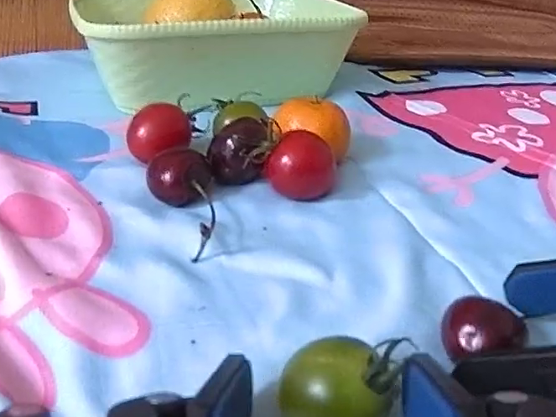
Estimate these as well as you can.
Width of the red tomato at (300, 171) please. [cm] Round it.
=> ~3 centimetres
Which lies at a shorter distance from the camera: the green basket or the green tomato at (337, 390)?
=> the green tomato
